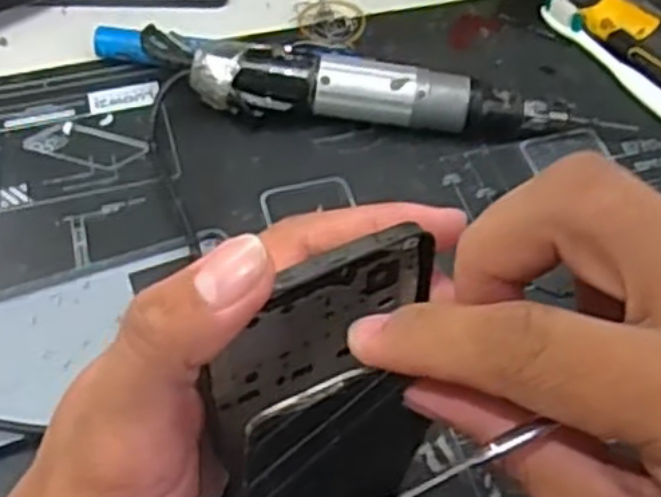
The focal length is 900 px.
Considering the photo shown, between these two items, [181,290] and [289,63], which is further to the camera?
[289,63]

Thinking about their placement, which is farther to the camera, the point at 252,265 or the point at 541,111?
the point at 541,111

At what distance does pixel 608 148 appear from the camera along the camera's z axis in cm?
49.4

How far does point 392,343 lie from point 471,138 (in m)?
0.299

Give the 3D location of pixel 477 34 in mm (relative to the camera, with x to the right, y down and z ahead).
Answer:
(90, -132, 542)

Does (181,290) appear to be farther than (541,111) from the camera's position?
No

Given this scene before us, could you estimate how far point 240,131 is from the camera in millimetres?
487

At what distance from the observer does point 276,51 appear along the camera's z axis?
0.472 meters

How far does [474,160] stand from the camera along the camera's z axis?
0.486 m

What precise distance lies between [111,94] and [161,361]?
320 mm

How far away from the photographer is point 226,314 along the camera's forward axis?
0.719 feet

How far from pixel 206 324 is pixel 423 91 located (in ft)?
0.926

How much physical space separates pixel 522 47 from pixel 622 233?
0.374 m

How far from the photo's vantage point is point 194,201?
44.6 cm

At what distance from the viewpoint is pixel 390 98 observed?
0.468 metres

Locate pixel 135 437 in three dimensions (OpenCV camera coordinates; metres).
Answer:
(-0.048, 0.046, 0.223)

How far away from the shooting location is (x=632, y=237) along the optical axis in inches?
7.27

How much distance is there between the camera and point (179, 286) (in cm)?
21.9

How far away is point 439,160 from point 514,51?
99mm

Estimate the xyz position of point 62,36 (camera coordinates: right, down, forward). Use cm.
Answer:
(-16.3, -12.9, 53.8)
